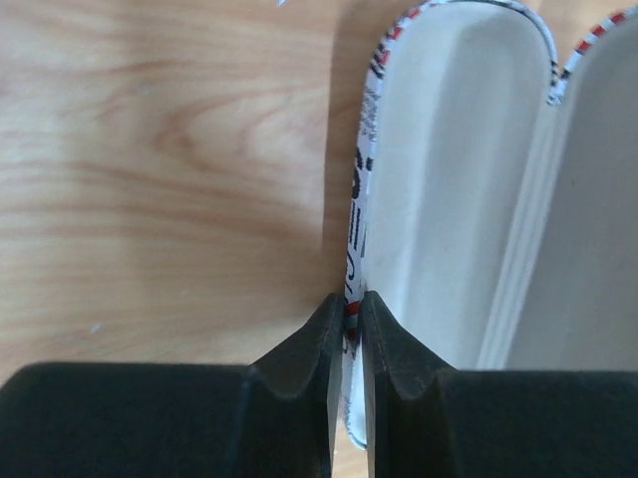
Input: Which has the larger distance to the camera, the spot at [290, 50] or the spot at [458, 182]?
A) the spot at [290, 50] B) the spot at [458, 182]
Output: B)
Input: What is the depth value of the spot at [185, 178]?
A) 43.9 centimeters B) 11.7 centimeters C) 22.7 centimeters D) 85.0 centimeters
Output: B)
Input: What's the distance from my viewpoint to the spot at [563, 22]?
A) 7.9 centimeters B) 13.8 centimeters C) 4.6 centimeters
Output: B)
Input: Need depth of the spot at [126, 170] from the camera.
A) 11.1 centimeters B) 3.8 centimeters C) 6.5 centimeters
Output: A)
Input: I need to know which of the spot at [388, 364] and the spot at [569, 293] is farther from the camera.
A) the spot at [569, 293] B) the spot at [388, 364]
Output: A)
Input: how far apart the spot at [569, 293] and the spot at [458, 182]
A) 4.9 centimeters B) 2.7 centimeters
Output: A)
